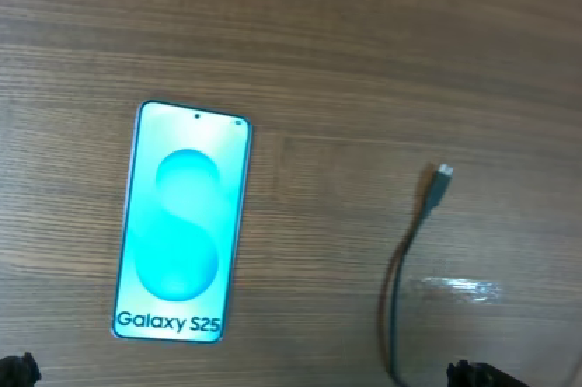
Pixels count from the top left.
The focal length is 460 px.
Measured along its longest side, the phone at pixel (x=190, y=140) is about 14 centimetres.
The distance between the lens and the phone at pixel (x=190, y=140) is 28 centimetres.
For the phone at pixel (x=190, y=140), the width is 7 centimetres.
